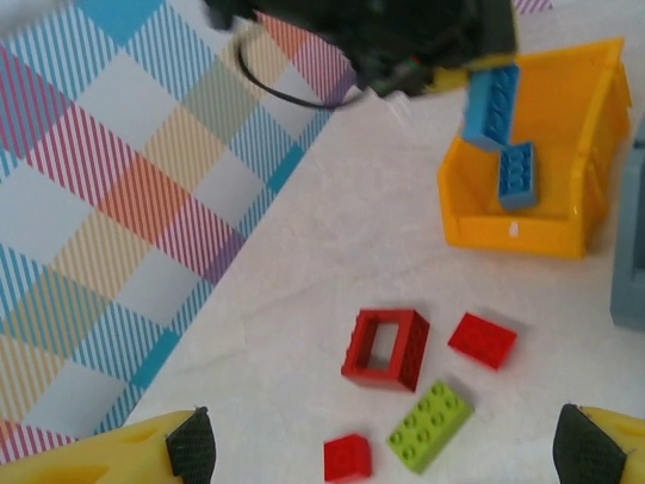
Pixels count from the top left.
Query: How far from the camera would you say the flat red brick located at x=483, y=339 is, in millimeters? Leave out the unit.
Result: 358
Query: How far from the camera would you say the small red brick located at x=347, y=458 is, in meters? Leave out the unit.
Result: 0.364
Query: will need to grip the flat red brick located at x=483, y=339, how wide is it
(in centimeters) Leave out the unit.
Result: 3.2
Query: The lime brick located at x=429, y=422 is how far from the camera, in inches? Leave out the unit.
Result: 13.7
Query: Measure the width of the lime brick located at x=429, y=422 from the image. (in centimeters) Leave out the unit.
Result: 3.4
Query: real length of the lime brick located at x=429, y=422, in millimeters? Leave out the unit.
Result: 64
